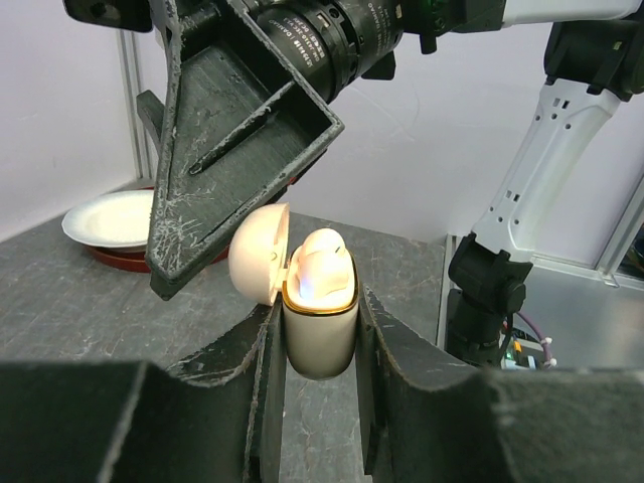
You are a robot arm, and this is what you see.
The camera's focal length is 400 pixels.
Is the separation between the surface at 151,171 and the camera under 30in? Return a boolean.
False
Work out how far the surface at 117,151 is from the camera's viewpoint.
The distance from the camera to the surface at 117,151 comes out to 34.5in.
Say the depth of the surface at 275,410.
Measured from the camera, the surface at 275,410 is 3.8in away.
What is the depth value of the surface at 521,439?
In this image, the depth of the surface at 521,439 is roughly 1.2in.
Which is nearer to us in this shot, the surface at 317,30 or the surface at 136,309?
Depth-wise, of the surface at 317,30 and the surface at 136,309, the nearer is the surface at 317,30.
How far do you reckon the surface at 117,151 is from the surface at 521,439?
A straight line from the surface at 117,151 to the surface at 521,439 would be 39.4in long.
